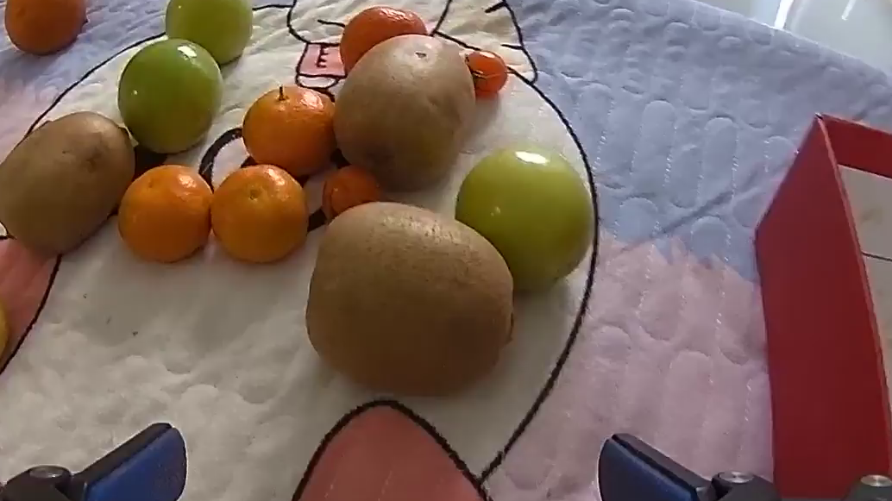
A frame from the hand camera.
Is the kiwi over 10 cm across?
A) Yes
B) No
B
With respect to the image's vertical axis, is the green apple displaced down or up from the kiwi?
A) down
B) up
B
